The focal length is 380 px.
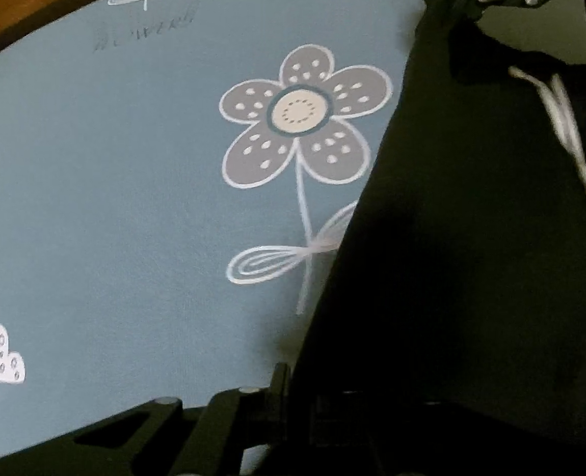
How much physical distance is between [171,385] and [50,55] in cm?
47.0

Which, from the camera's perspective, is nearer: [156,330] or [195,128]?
[156,330]

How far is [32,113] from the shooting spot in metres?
0.351

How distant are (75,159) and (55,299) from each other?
0.132 m

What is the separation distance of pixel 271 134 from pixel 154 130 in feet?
0.343

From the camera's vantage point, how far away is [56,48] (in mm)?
402

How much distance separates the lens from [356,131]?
10.64 inches

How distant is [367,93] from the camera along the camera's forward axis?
28.3cm

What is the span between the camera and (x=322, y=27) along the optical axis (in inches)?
12.68

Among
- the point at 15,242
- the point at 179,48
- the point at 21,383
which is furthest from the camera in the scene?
the point at 179,48

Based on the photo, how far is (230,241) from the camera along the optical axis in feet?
0.821

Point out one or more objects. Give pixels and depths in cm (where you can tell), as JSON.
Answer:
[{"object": "blue sheet", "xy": [101, 194], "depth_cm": 28.3}, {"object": "black garment", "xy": [483, 255]}]

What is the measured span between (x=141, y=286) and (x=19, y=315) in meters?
0.130

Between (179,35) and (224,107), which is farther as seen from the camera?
(179,35)

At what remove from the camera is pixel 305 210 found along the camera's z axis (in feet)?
0.824

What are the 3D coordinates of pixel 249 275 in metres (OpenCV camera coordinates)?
(-0.027, 0.023, 0.239)

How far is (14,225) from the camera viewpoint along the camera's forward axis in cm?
29.1

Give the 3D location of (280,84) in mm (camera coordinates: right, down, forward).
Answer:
(-11, -129, 299)
